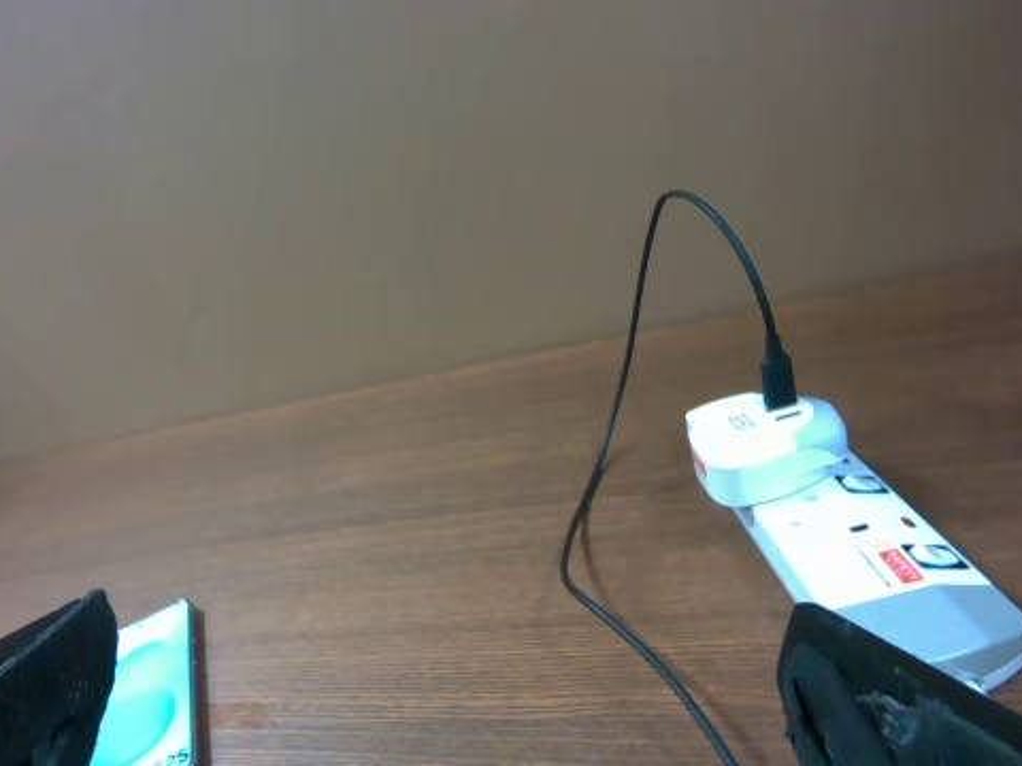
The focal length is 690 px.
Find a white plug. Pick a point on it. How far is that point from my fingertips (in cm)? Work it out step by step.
Where the fingertips would meet: at (447, 634), depth: about 9.5 cm
White plug: at (765, 454), depth: about 32.0 cm
Forward = object depth - fingertip depth = 32.0 - 9.5 = 22.5 cm
Right of the fingertips: about 14.7 cm
Down from the fingertips: about -0.1 cm
Distance = sqrt(forward^2 + right^2 + down^2) = sqrt(22.5^2 + 14.7^2 + (-0.1)^2) = 26.9 cm
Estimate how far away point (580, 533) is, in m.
0.394
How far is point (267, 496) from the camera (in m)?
0.560
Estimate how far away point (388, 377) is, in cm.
69.2
